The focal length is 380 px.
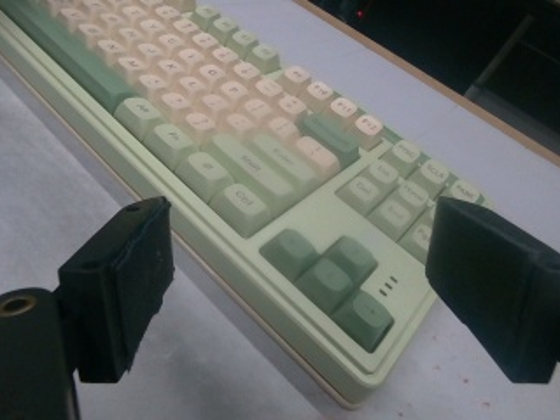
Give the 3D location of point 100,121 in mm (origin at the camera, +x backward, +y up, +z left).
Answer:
(-177, 42, 86)

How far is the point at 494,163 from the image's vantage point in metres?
0.336

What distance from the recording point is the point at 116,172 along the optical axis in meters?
0.178

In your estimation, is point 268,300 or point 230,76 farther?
point 230,76

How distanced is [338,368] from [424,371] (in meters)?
0.054

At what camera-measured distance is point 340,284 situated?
145 millimetres

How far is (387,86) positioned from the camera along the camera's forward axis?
0.377 m

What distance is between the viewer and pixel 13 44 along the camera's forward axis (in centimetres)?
19.6

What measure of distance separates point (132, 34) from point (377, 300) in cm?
20.4

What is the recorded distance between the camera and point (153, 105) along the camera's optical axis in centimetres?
18.3

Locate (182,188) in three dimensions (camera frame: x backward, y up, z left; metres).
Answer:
(-0.163, 0.010, 0.042)

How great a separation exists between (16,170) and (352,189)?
0.156 m

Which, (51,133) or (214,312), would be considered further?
(51,133)

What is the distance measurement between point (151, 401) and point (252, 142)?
120mm

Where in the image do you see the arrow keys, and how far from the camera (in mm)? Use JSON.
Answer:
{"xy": [329, 273], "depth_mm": 147}

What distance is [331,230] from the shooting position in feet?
0.567

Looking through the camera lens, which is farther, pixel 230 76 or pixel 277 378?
pixel 230 76

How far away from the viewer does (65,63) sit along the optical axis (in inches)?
7.59
